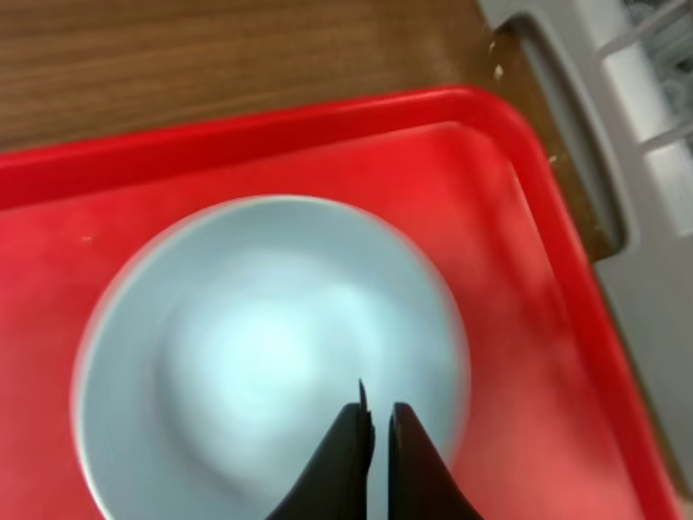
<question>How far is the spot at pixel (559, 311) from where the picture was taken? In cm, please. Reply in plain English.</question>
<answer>The depth of the spot at pixel (559, 311) is 25.1 cm.</answer>
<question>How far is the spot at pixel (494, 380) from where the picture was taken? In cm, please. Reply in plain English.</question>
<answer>The depth of the spot at pixel (494, 380) is 22.9 cm.</answer>
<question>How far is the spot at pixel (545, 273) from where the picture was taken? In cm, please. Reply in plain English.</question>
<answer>The depth of the spot at pixel (545, 273) is 25.2 cm.</answer>
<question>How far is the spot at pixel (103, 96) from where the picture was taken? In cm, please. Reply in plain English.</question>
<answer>The depth of the spot at pixel (103, 96) is 19.9 cm.</answer>
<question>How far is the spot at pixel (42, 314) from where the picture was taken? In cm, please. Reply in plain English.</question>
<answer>The depth of the spot at pixel (42, 314) is 17.6 cm.</answer>
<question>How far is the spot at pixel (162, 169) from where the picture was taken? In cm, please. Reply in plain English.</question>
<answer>The depth of the spot at pixel (162, 169) is 19.6 cm.</answer>
